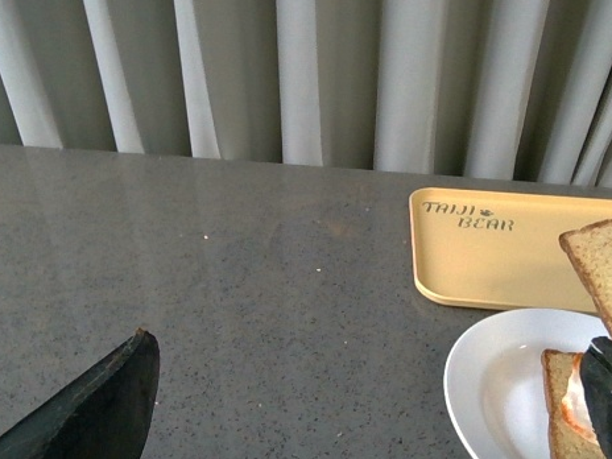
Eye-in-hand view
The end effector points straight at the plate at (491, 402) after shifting 11.7 cm right and 22.4 cm down.
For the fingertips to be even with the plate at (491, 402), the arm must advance 19.2 cm.
